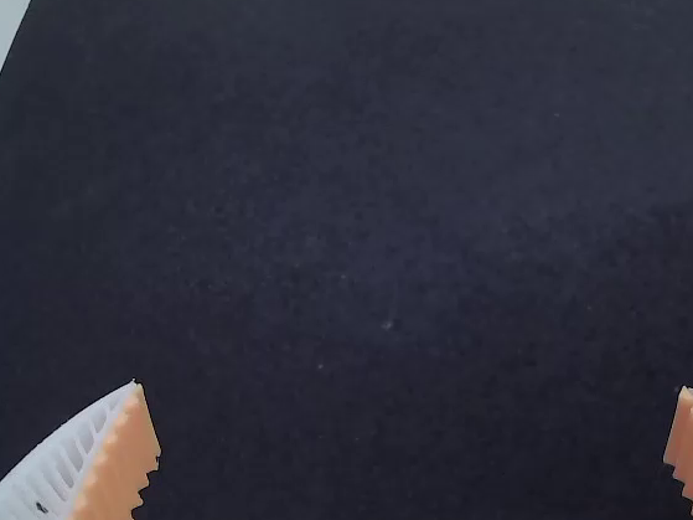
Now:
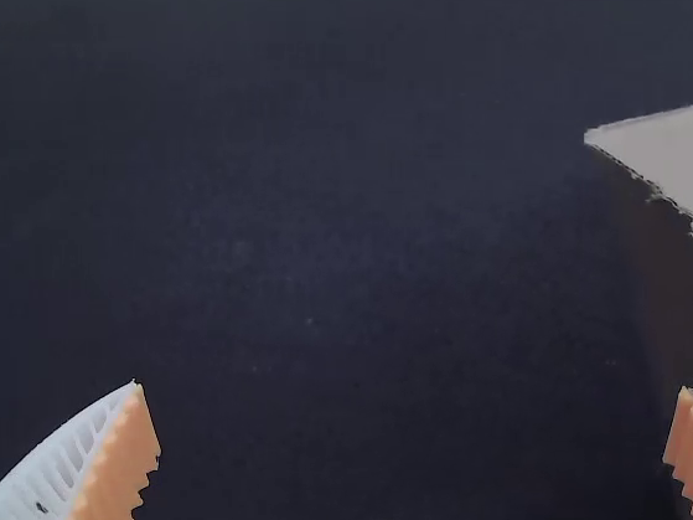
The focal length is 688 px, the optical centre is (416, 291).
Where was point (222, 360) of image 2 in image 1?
[293, 357]
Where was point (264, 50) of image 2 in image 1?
[350, 45]
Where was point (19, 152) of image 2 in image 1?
[81, 120]
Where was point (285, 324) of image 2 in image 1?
[362, 326]
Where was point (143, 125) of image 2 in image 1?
[219, 108]
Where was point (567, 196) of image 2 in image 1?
[648, 225]
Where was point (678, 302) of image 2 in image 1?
out of view
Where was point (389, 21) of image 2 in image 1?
[479, 30]
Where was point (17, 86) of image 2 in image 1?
[83, 53]
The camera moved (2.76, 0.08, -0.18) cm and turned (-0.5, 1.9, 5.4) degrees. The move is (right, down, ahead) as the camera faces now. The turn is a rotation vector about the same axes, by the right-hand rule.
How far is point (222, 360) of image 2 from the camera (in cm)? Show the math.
Match in image 1: (293, 357)
Lens distortion: too large to triangulate
Depth by eye ≈ 31.3 cm
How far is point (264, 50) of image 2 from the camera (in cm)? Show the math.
Match in image 1: (350, 45)
Lens distortion: too large to triangulate
Depth by eye ≈ 40.8 cm
